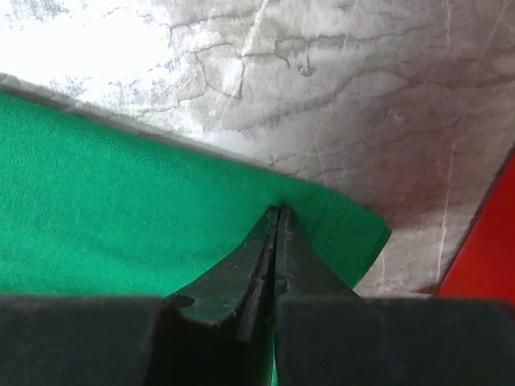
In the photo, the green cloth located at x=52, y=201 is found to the left of the gripper.
